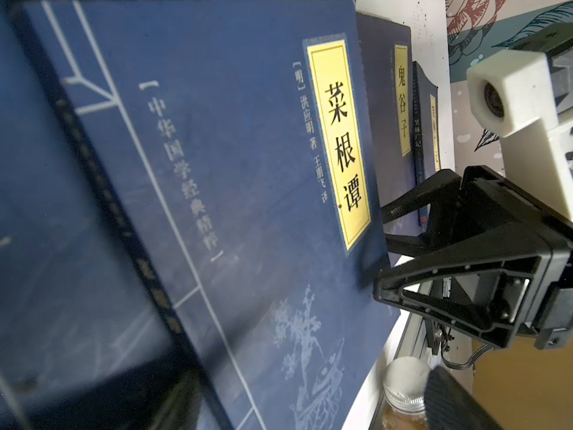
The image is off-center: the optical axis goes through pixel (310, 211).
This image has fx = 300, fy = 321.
**With x right, y down, z forward as the camera axes, give the position of the yellow label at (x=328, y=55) relative to the gripper's fingertips in centimetres.**
(0.9, -11.5, 4.4)

**in camera coordinates (x right, y down, z forward), what is the position of the navy book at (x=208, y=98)? use centimetres.**
(-3.0, -2.9, 8.8)

